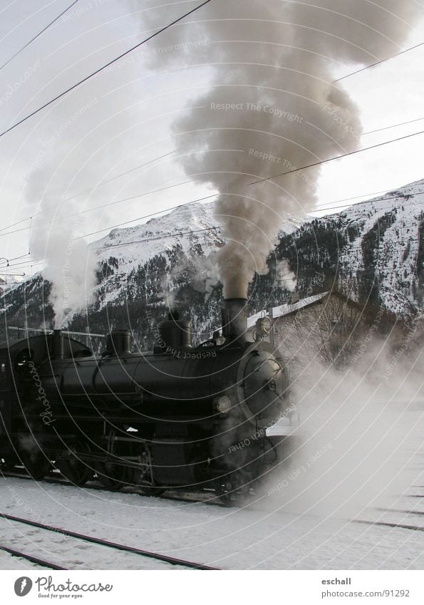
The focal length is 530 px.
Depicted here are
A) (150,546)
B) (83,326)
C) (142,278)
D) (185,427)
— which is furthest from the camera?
(142,278)

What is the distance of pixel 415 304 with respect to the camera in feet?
206

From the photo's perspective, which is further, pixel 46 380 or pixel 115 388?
pixel 46 380

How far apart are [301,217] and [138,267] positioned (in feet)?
231

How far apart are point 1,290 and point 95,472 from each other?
3242 cm

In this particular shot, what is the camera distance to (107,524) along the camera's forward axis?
24.6 feet

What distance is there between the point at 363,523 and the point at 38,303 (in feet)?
124

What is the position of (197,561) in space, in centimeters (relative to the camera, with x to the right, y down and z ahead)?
(-16, 278, 569)

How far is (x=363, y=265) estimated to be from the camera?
248ft

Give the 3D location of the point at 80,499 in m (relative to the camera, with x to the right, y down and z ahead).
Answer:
(-2.34, 3.49, 9.38)

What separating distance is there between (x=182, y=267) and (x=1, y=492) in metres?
34.4

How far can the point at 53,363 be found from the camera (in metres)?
11.8

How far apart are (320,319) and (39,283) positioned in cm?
2960

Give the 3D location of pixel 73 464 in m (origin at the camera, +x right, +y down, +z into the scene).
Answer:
(-2.84, 3.33, 10.88)

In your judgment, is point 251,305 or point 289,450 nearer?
point 289,450

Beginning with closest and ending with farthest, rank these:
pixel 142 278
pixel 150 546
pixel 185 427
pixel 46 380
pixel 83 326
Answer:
pixel 150 546, pixel 185 427, pixel 46 380, pixel 83 326, pixel 142 278

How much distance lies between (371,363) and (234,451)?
15.1 meters

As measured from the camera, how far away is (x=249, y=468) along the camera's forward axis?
838 centimetres

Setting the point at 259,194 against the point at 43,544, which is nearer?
the point at 43,544

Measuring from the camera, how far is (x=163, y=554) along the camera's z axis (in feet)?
19.7

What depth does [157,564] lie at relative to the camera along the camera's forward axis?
571cm

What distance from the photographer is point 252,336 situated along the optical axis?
8789mm

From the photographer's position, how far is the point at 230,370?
823 cm
